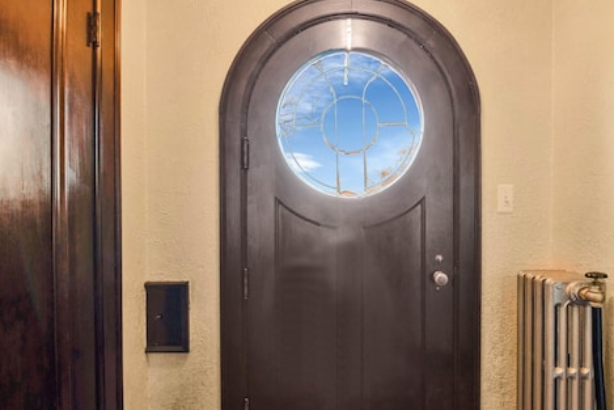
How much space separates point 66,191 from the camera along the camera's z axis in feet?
4.80

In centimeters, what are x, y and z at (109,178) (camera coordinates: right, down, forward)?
(-74, -9, 170)

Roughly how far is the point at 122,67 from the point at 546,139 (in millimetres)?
1791

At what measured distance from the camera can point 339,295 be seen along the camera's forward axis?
1.91m

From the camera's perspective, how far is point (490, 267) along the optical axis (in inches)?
72.9

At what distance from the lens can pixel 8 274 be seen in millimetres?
1255

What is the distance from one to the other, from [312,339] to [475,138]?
1136mm

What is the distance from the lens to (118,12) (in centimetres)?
177

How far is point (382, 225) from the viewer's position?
6.22 ft

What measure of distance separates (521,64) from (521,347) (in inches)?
47.0

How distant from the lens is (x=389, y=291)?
1889 millimetres

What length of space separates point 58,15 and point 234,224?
951 millimetres

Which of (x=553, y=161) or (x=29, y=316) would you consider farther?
(x=553, y=161)

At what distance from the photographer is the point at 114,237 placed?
1.73m

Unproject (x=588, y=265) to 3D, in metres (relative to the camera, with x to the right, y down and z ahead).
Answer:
(1.07, 0.23, 1.57)

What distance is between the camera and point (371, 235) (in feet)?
6.23

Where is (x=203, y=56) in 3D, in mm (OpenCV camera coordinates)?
(-445, -643, 1979)

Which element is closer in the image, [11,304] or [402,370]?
[11,304]

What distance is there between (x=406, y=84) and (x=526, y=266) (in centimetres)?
96

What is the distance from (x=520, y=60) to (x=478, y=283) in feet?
3.22
